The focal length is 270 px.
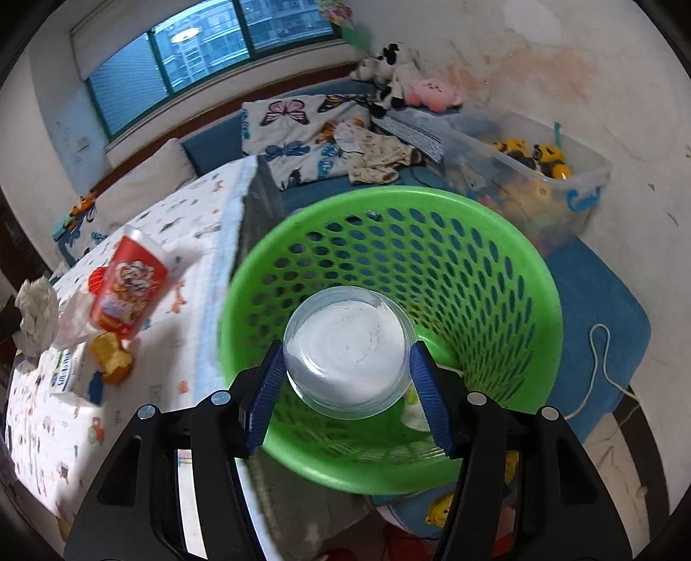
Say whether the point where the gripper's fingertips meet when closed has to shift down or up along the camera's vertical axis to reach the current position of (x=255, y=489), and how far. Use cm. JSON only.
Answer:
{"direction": "down", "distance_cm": 9.1}

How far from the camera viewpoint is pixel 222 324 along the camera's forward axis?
193 mm

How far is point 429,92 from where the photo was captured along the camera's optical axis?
809 mm

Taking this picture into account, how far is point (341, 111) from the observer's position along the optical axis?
1.007 metres

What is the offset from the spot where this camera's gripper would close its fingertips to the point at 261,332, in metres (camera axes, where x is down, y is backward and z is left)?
(0.012, -0.099, 0.079)

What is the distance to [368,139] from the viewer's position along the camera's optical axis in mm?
967

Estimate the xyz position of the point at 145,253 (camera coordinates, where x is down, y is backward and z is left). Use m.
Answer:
(-0.027, -0.226, 0.219)

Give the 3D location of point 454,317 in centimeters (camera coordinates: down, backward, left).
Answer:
(5.1, -32.8, -14.0)

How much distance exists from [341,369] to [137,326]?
277 mm

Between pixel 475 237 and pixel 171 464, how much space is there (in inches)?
10.86

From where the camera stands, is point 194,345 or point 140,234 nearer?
point 194,345

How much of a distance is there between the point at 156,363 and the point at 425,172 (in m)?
0.960

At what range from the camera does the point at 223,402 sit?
70 mm

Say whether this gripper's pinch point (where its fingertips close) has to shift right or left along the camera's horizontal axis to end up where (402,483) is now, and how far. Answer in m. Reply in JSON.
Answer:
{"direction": "right", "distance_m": 0.027}

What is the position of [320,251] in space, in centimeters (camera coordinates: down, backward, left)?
(-3.0, -29.3, 3.1)

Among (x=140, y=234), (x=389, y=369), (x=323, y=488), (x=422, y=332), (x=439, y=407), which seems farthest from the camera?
(x=422, y=332)

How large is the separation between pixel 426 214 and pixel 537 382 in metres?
0.198

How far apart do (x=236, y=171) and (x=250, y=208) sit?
0.155m

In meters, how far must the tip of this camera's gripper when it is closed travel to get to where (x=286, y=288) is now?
0.160

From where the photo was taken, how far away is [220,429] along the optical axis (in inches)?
2.34

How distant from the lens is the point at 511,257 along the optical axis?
7.94 inches

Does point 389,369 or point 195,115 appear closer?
point 389,369

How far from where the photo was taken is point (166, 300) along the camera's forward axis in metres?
0.252

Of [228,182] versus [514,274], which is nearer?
[514,274]

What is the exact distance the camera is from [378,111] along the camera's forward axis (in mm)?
1033

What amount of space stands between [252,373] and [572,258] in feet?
2.405

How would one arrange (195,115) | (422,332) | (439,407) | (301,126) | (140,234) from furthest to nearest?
(195,115)
(301,126)
(422,332)
(140,234)
(439,407)
